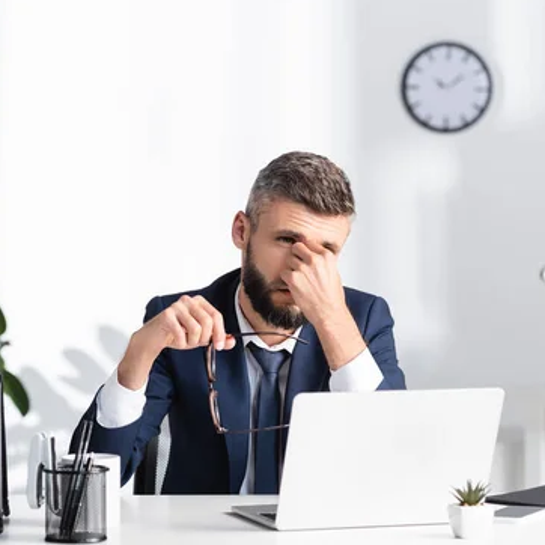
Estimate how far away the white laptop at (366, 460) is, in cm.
187.1
